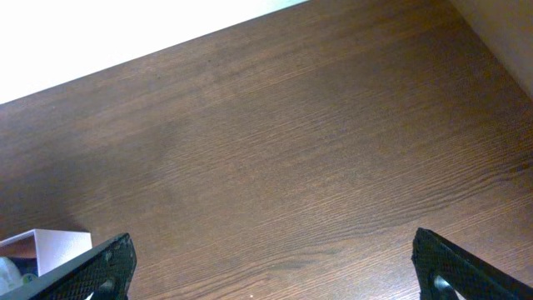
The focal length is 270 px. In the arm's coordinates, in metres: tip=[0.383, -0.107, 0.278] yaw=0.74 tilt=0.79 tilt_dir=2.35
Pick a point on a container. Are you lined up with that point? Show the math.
Container: at (50, 246)
Where the gripper would land if it went straight down: (274, 251)
Gap right in the image ≈ -0.258 m
Gap up in the image ≈ 0.002 m
Image right, in the arm's axes = (cos(yaw), sin(yaw)) = (cos(0.74), sin(0.74)) = (0.738, 0.674)
Image up, in the arm's axes = (-sin(yaw), cos(yaw)) = (-0.674, 0.738)
Move = gap right · image right + gap up · image up = -0.258 · (0.738, 0.674) + 0.002 · (-0.674, 0.738) = (-0.192, -0.172) m
Target = tip + move = (0.383, -0.107) + (-0.192, -0.172) = (0.191, -0.279) m
Length of the move = √((-0.192)² + (-0.172)²) = 0.258 m
Lined up (within 0.02 m)? 0.258 ≥ 0.02, so no
